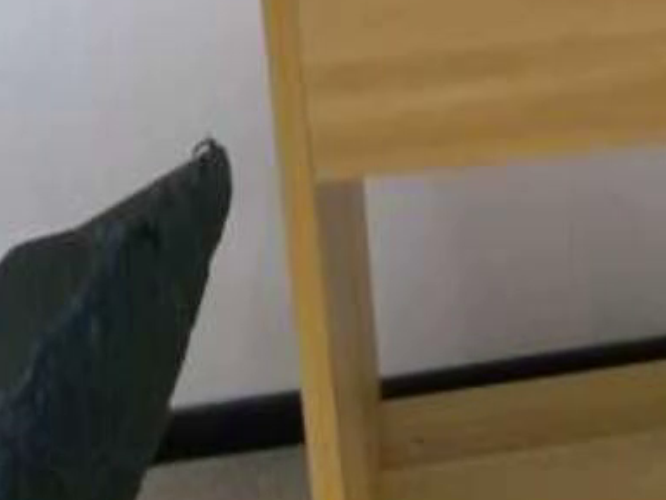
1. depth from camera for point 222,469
About 101.6 cm
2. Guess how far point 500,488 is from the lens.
About 72.6 cm
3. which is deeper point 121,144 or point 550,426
Point 121,144
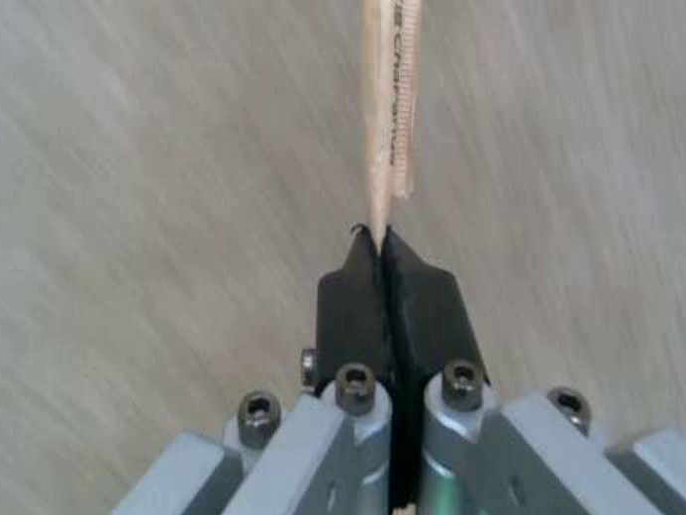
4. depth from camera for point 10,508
About 25.0 cm
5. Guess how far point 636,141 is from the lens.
About 23.2 cm
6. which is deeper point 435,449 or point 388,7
Point 388,7
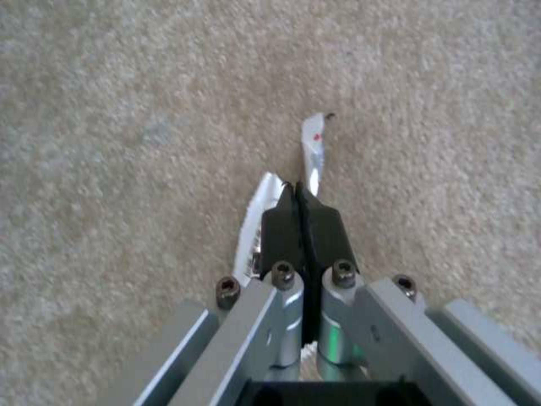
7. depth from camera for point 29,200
About 18.6 cm
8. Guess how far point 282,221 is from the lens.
About 12.0 cm
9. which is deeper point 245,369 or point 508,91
Point 508,91
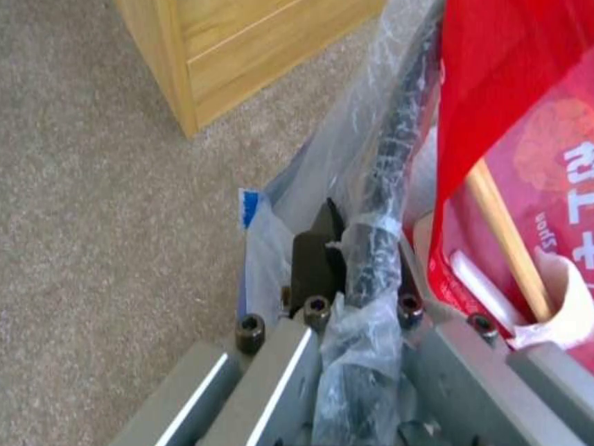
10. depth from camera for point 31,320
About 34.0 cm
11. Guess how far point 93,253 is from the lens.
About 36.8 cm
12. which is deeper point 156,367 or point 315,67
Point 315,67
